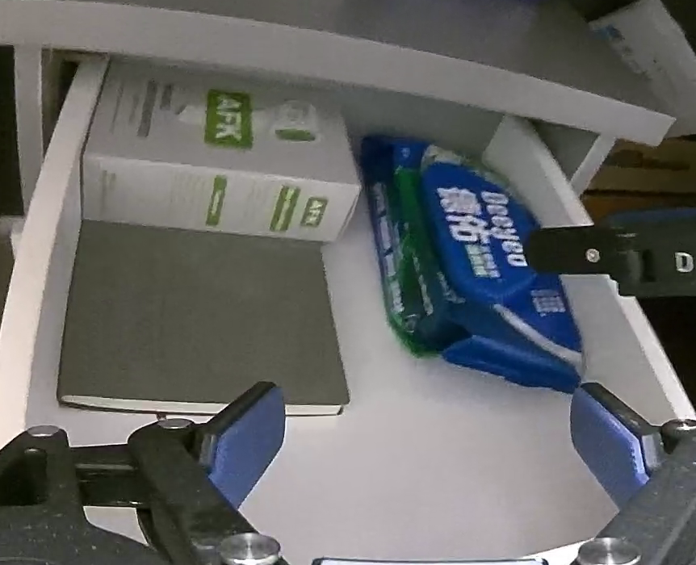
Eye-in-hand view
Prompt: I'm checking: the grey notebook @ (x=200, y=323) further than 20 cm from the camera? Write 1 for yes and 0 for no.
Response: 1

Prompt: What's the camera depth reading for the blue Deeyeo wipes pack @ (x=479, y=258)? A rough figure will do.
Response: 36 cm

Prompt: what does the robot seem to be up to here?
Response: it seems to be reaching into a drawer, maybe to pick something up or put something away.

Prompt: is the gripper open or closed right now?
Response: it's open, with its two blue-padded fingers spread wide apart.

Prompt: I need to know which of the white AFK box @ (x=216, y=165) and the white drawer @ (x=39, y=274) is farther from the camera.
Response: the white AFK box

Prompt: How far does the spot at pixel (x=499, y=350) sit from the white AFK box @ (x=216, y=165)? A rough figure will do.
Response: 19 cm

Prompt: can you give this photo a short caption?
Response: gripper over a drawer of household items

